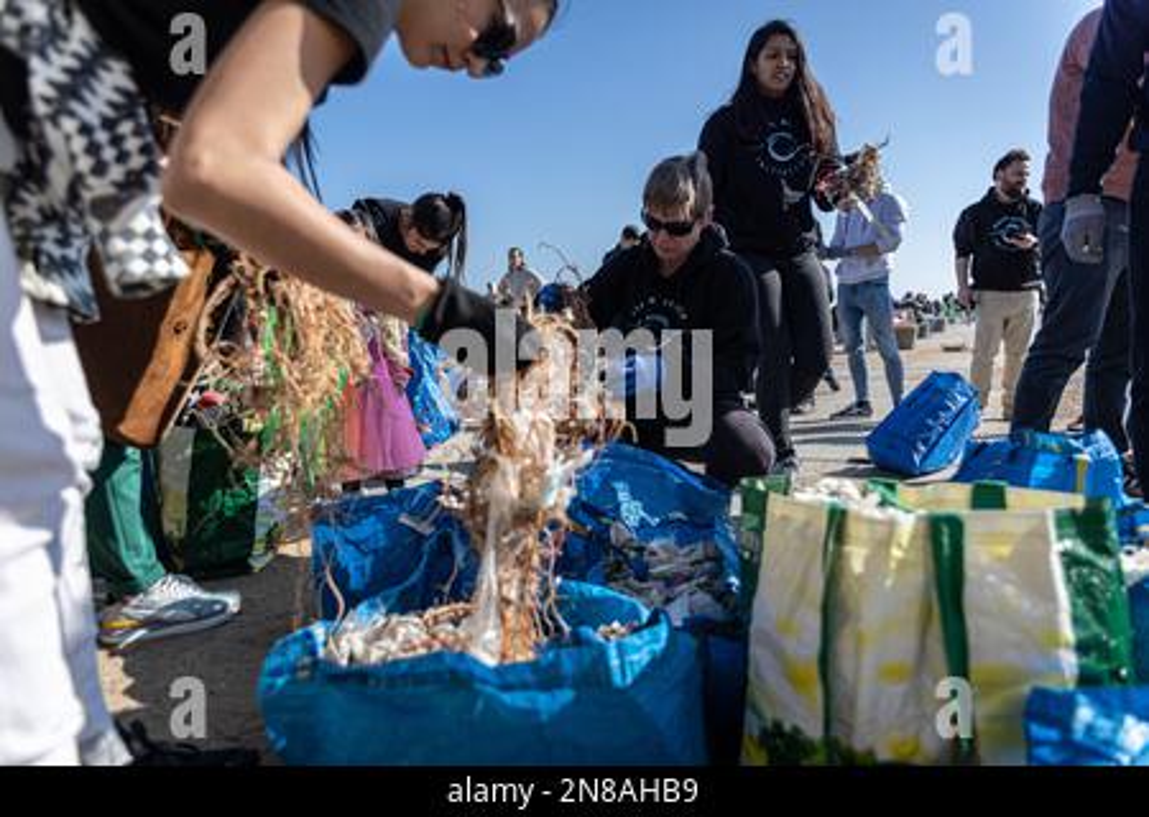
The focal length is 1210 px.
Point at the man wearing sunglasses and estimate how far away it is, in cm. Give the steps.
Location: (690, 307)
Edge pixels: (657, 167), (721, 481)
Span in pixels = sqrt((721 - 657)^2 + (481 - 167)^2) = 320 px
Physical span ≈ 88.6 cm
Distance = focal length * physical span / span in pixels = 1210 * 88.6 / 320 = 335.0 cm
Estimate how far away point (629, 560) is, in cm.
265.2
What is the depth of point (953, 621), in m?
1.742
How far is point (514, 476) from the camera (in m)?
1.945
